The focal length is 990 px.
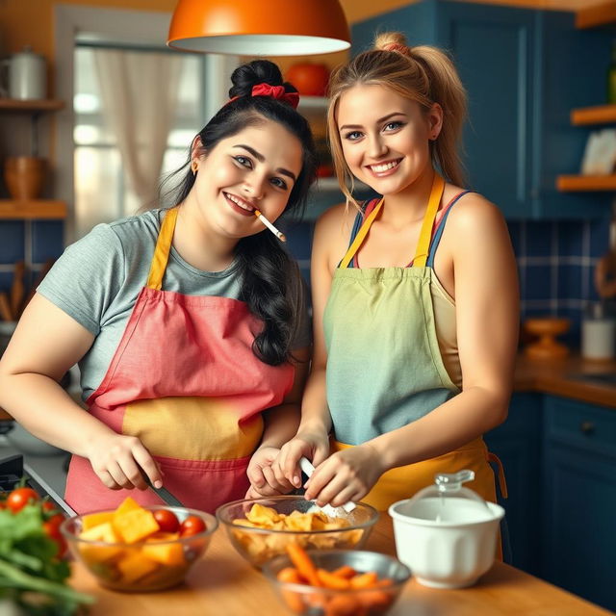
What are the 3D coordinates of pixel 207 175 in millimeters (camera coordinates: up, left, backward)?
(229, 174, -1711)

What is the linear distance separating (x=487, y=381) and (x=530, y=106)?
222 centimetres

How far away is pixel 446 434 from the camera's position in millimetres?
1556

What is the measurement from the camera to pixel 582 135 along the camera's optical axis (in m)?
3.73

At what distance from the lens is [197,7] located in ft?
5.53

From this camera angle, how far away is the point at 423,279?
68.5 inches

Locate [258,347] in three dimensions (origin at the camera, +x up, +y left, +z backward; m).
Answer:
(-0.07, 0.09, -1.74)

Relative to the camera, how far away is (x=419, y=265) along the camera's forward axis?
175 cm

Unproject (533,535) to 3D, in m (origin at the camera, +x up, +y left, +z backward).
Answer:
(-0.79, -0.78, -3.41)

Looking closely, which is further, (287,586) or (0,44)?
(0,44)

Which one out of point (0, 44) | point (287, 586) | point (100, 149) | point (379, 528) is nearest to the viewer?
point (287, 586)

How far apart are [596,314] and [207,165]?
7.94 feet

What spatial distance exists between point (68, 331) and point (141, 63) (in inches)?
116

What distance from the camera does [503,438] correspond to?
3.32 meters

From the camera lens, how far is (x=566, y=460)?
3.29 m

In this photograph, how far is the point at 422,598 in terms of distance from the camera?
122 cm

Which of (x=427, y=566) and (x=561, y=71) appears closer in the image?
(x=427, y=566)

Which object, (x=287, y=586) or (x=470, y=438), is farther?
(x=470, y=438)

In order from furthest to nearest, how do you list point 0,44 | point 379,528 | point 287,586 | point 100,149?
point 100,149
point 0,44
point 379,528
point 287,586

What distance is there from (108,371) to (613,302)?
2674 mm

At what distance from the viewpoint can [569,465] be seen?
10.8ft

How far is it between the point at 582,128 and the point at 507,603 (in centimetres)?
283

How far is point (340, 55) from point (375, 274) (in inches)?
84.4
